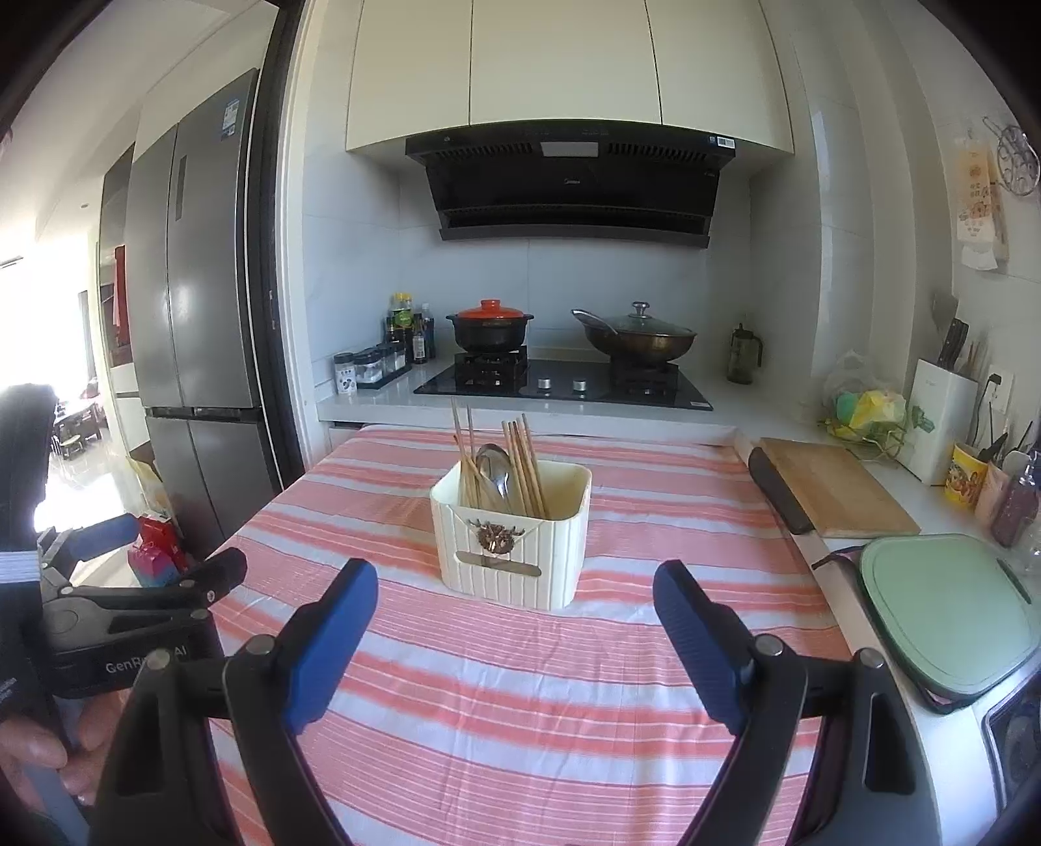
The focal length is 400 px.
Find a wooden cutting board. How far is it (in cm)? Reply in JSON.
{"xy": [844, 500], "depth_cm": 45.2}
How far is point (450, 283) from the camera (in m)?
1.343
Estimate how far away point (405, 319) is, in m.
1.281
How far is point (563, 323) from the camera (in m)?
1.338
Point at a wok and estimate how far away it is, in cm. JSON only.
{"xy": [637, 339], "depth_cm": 93.0}
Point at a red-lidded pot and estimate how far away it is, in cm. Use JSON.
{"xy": [489, 327], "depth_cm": 105.0}
